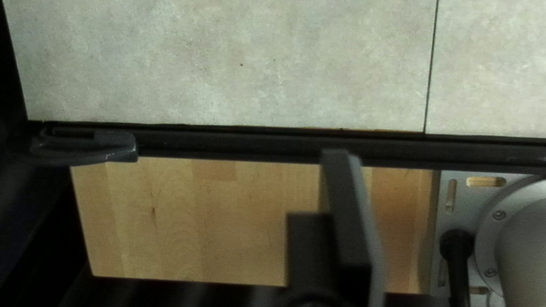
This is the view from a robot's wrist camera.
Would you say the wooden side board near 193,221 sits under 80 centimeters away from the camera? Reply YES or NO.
YES.

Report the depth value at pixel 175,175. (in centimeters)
58.1

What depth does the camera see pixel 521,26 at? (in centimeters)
49.0

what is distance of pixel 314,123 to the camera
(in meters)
0.541

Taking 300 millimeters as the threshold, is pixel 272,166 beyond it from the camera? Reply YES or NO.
YES.

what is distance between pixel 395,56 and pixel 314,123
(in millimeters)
77

